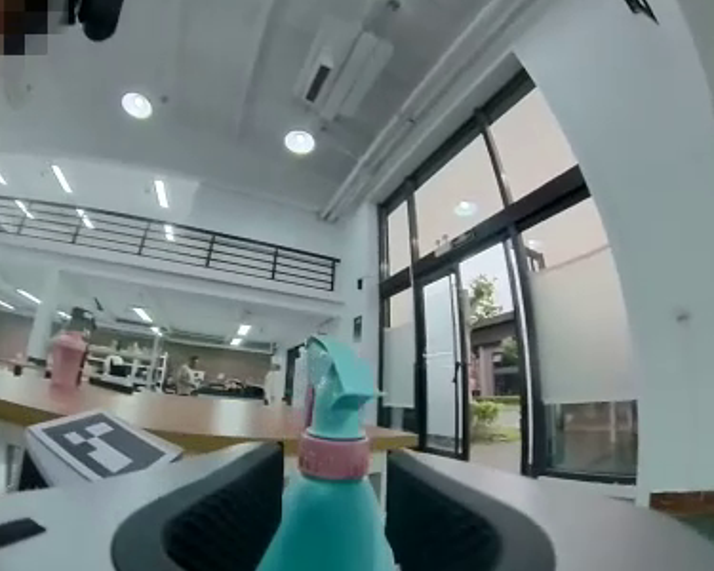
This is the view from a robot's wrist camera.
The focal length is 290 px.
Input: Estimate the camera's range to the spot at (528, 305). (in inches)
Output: About 96.9 in from the camera.
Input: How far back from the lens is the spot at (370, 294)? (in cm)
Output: The spot at (370, 294) sits about 475.3 cm away.
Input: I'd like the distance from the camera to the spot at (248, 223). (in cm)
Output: 495.6 cm from the camera.
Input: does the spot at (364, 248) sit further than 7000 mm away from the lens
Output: no
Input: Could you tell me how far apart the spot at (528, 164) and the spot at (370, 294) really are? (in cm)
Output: I get 294.4 cm.
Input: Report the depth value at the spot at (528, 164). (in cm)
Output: 271.9 cm from the camera.
